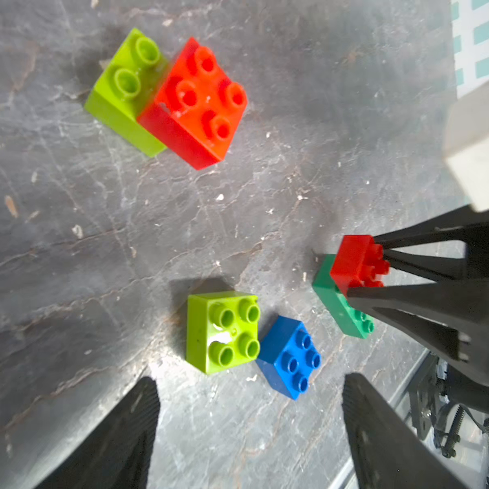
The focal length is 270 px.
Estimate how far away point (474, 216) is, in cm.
14.6
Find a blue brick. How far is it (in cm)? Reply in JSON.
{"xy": [287, 360], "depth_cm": 15.5}
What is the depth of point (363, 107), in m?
0.272
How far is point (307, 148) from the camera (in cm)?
20.8
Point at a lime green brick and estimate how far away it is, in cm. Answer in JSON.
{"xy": [127, 84], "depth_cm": 10.3}
